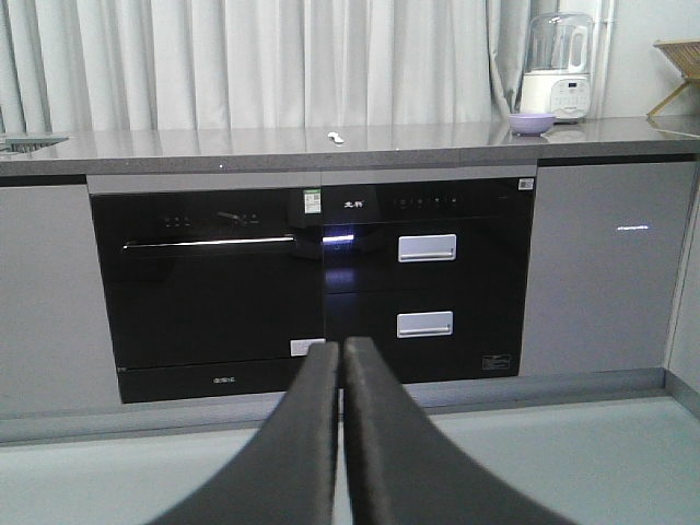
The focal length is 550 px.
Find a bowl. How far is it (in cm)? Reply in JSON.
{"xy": [523, 123], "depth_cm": 157.7}
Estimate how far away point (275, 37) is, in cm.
186.2
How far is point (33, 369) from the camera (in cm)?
152.1
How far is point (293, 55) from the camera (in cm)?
188.9
